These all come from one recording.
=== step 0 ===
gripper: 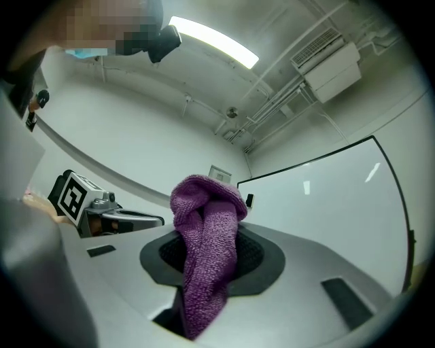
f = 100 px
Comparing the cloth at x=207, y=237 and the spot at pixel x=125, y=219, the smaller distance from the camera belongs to the cloth at x=207, y=237.
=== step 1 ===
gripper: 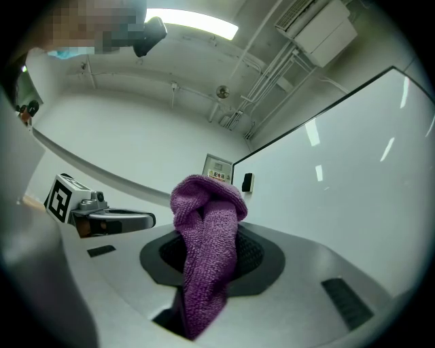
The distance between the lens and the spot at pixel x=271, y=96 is 142 centimeters.
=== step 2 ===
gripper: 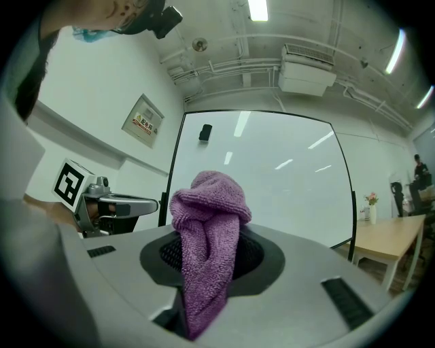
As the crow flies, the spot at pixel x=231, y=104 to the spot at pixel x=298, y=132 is 147 centimeters.
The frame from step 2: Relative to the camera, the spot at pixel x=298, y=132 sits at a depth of 54 centimeters.
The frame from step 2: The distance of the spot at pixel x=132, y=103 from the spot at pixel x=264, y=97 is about 201 centimeters.
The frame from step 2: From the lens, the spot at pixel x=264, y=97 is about 151 centimeters away.
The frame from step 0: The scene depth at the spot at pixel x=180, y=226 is 7 centimeters.
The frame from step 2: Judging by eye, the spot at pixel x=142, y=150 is 101 centimeters from the camera.
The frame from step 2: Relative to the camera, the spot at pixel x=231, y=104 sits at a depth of 165 centimeters.
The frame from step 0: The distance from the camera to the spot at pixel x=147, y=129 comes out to 151 centimeters.
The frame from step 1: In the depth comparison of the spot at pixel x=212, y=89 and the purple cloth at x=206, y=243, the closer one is the purple cloth at x=206, y=243.
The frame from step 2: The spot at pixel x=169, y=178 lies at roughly 54 centimeters from the camera.
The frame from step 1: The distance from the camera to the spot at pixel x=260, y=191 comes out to 51 centimeters.
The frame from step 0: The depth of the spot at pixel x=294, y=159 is 137 centimeters.
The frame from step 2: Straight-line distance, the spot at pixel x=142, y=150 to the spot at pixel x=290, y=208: 138 centimeters.
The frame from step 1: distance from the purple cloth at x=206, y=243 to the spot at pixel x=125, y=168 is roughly 155 centimeters
